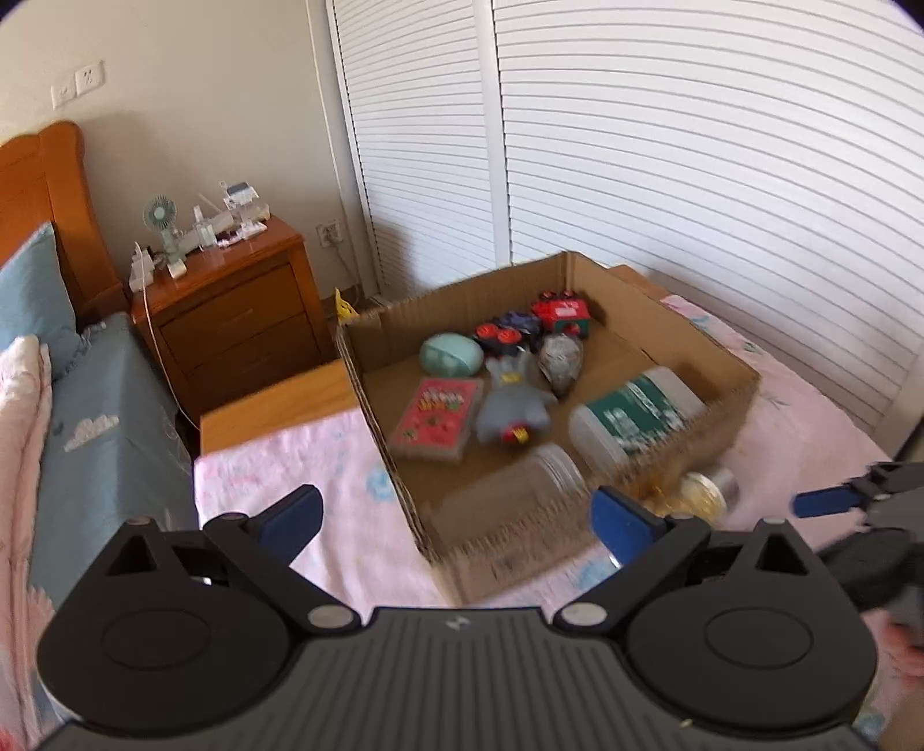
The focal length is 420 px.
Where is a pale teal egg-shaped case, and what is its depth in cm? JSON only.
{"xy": [451, 356], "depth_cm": 31.8}
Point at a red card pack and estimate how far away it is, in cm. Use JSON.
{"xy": [436, 419], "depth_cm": 28.5}
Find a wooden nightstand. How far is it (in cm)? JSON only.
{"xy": [231, 312], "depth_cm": 89.4}
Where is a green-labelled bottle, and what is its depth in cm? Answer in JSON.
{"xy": [636, 413], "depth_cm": 23.4}
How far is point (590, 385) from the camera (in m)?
0.30
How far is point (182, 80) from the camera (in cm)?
78.1
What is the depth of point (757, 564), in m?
0.06
